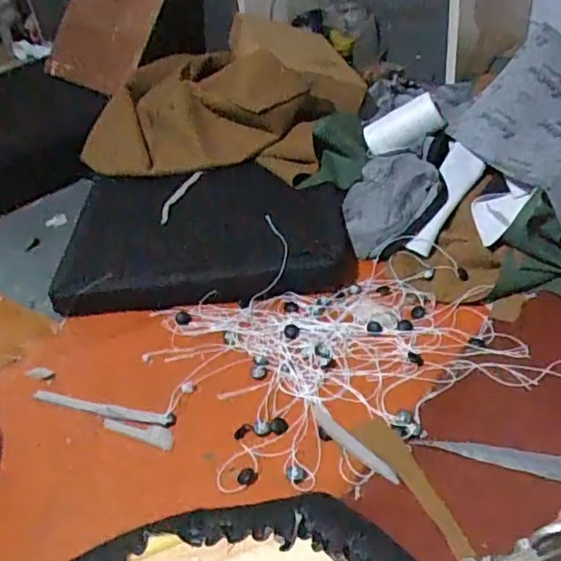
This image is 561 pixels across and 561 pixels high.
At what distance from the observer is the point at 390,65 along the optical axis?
136.0 cm

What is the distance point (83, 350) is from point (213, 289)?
0.190 m

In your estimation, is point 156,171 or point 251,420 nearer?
point 251,420

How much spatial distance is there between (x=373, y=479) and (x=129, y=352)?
14.37 inches

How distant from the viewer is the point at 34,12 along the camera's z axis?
177.7 centimetres

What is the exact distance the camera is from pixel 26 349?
81.3 cm

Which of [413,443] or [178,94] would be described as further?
[178,94]

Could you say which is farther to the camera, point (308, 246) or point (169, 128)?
point (169, 128)

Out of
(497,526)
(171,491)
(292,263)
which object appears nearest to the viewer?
(497,526)

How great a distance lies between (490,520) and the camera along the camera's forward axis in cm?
55.7

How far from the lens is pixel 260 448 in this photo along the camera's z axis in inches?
25.54

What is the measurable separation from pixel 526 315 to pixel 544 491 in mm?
259

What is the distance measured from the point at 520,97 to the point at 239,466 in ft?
2.183

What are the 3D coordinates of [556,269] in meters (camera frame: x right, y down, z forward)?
(0.369, -0.015, 0.771)

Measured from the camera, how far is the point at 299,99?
3.147 feet

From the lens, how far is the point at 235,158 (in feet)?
3.322

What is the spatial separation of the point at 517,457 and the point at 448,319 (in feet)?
0.705

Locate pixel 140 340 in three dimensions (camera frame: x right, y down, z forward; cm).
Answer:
(-18.8, 8.1, 80.3)

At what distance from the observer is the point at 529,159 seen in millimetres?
824

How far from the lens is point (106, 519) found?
23.56 inches

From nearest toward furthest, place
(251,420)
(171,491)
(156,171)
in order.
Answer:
(171,491)
(251,420)
(156,171)

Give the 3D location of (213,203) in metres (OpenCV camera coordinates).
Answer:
(-0.105, -0.121, 0.932)

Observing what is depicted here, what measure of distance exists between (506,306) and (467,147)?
0.927 ft
